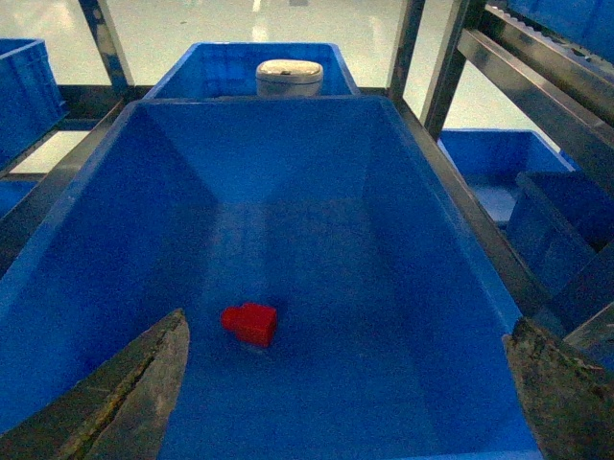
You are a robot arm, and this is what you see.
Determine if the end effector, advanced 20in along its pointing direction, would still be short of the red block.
no
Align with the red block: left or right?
left
